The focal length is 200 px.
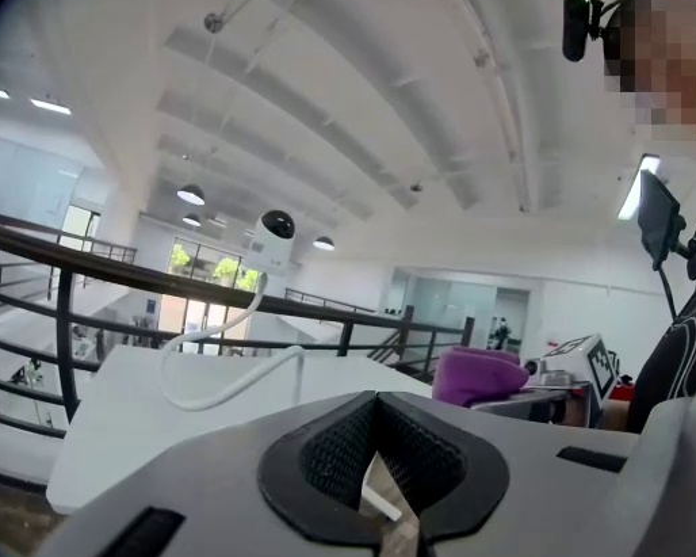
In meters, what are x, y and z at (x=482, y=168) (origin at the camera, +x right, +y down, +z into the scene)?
(2.306, -1.994, 2.943)

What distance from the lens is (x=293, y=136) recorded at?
376.3cm

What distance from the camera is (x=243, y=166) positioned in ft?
15.778

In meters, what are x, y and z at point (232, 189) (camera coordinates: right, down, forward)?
(-3.579, -2.741, 5.778)

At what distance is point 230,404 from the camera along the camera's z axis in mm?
500

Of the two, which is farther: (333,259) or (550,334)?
(333,259)

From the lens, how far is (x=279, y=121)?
339.0cm

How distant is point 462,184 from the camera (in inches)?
141.03

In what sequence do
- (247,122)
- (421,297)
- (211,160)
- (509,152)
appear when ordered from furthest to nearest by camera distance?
1. (421,297)
2. (211,160)
3. (247,122)
4. (509,152)

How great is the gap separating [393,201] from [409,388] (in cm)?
517.9

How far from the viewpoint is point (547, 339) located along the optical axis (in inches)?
94.22

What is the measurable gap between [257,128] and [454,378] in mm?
5102

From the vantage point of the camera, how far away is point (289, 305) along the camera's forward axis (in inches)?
42.58

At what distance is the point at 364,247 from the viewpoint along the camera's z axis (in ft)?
21.400

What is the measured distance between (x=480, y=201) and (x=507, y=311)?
356.7cm

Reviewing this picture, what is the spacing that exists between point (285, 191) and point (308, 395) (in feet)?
20.526

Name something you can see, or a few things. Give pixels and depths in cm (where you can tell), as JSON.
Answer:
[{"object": "dark dome", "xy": [276, 224], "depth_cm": 36.8}, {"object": "white cable", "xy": [229, 396]}]

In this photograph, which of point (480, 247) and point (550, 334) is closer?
point (550, 334)
